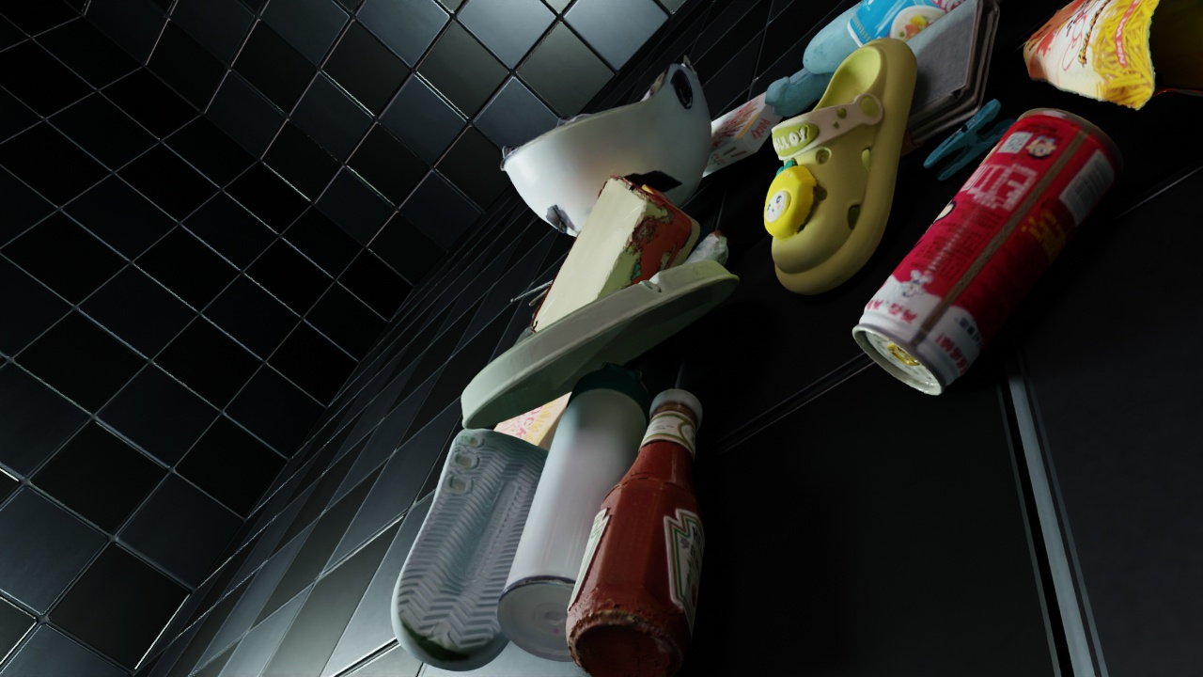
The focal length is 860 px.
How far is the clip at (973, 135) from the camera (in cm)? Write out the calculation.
Opposite edges: (924, 167), (1000, 102)
True size parallel to the image plane ≈ 6.1 cm
Apparent size = sqrt((1000 - 924)^2 + (167 - 102)^2) = 100 px
Depth = focal length * true size / apparent size = 860 * 6.1 / 100 = 52.5 cm
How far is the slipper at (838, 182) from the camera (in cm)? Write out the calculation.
Opposite edges: (858, 47), (809, 294)
True size parallel to the image plane ≈ 16.9 cm
Apparent size = sqrt((858 - 809)^2 + (294 - 47)^2) = 252 px
Depth = focal length * true size / apparent size = 860 * 16.9 / 252 = 57.7 cm
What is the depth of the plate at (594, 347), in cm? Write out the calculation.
Opposite edges: (462, 411), (733, 273)
True size parallel to the image plane ≈ 22.6 cm
Apparent size = sqrt((733 - 462)^2 + (411 - 273)^2) = 304 px
Depth = focal length * true size / apparent size = 860 * 22.6 / 304 = 63.9 cm
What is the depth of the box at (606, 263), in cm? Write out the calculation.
Opposite edges: (625, 177), (539, 332)
True size parallel to the image plane ≈ 15.8 cm
Apparent size = sqrt((625 - 539)^2 + (332 - 177)^2) = 177 px
Depth = focal length * true size / apparent size = 860 * 15.8 / 177 = 76.8 cm
